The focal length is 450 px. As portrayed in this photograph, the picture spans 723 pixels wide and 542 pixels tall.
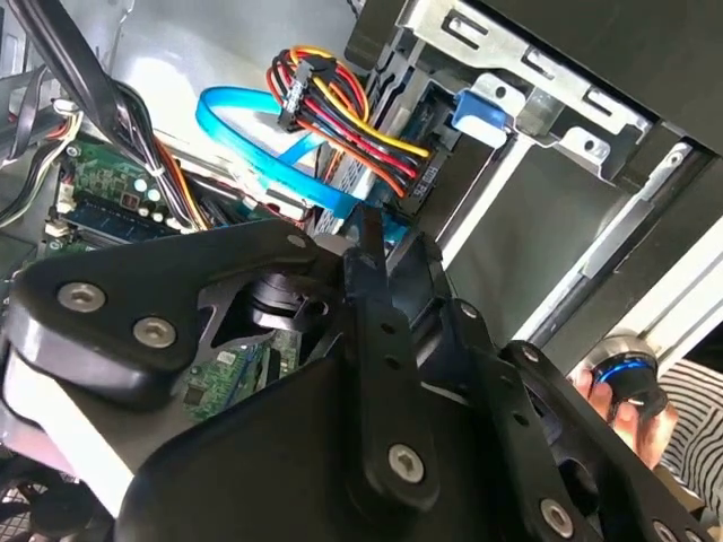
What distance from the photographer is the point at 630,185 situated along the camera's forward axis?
139 mm

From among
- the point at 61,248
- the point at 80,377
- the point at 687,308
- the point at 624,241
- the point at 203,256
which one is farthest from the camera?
the point at 687,308

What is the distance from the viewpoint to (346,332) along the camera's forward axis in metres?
0.09

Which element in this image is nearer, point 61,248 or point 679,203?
point 679,203

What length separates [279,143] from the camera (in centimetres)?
29.4

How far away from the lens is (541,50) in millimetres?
118

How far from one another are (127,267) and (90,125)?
9.63 inches

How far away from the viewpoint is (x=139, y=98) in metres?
0.22

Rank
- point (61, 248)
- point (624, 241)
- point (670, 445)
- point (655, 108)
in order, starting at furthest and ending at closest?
1. point (670, 445)
2. point (61, 248)
3. point (624, 241)
4. point (655, 108)

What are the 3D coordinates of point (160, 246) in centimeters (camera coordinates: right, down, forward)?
(-3.9, -0.4, 8.7)

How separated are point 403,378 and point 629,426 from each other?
15.19 inches

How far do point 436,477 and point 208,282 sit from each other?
0.05 meters

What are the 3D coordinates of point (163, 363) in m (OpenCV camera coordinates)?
(-0.029, 0.014, 0.065)

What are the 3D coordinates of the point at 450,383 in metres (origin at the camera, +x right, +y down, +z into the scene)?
(0.021, 0.026, 0.101)

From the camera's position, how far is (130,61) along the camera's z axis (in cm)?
26.5

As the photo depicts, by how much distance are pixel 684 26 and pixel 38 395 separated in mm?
161

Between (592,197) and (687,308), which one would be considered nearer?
(592,197)

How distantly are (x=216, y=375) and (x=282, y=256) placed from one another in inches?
12.08

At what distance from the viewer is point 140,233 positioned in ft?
0.93

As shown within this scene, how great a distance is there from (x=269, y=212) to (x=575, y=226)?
16.0 centimetres

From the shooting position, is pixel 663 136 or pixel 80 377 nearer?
pixel 80 377

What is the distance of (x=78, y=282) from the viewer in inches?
2.79

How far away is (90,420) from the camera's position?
6.2 cm
